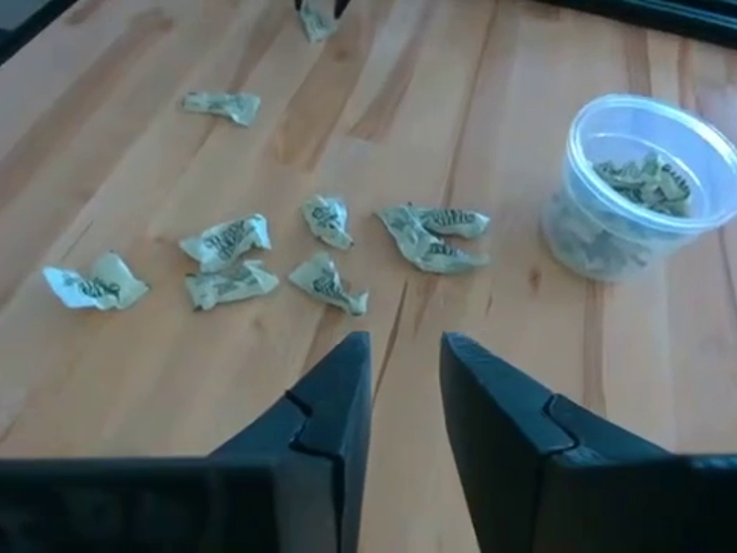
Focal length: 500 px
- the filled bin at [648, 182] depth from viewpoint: 319 mm
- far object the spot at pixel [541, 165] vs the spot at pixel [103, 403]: The spot at pixel [541, 165]
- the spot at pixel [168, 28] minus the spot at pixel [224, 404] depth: 174 mm
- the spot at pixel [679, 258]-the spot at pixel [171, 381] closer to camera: The spot at pixel [171, 381]
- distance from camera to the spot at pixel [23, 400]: 261 mm
